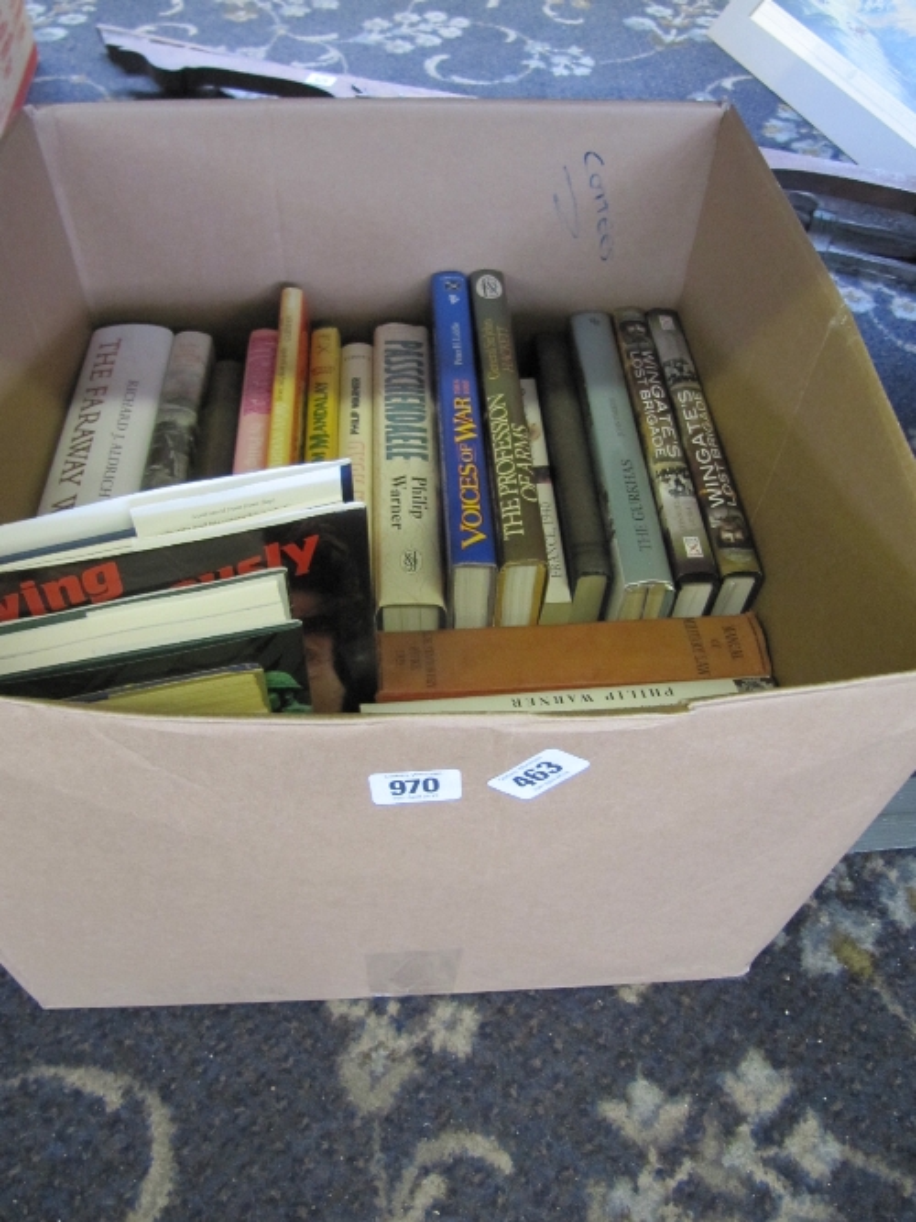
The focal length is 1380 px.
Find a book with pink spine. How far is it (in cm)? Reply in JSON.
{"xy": [255, 402], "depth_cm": 85.8}
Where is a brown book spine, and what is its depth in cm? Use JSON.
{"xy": [570, 656], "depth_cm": 78.0}
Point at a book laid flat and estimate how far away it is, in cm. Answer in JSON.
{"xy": [576, 700], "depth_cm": 75.9}
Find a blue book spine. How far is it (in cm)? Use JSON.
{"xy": [462, 425], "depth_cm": 83.8}
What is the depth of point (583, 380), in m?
0.890
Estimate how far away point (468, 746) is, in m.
0.588
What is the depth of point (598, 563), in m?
0.803
